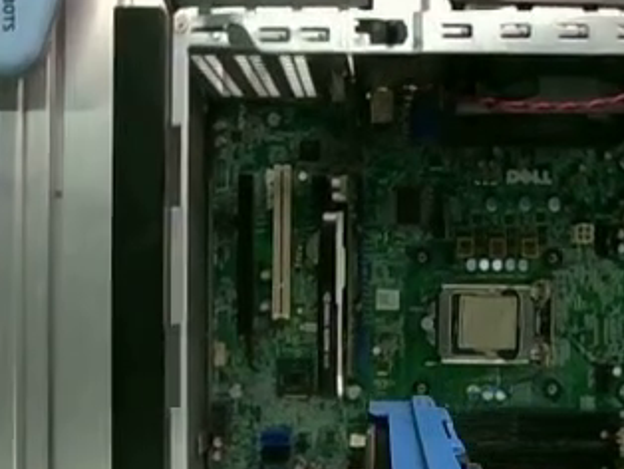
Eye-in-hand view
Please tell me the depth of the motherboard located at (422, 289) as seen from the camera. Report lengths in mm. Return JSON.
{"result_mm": 441}
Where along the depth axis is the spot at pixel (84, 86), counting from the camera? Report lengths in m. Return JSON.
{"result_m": 0.480}
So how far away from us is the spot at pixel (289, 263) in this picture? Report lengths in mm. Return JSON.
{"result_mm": 435}
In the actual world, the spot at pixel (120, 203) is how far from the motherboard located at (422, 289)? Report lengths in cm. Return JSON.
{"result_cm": 20.0}
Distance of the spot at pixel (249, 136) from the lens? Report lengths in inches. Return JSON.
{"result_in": 17.8}
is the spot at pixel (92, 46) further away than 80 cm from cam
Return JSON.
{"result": false}
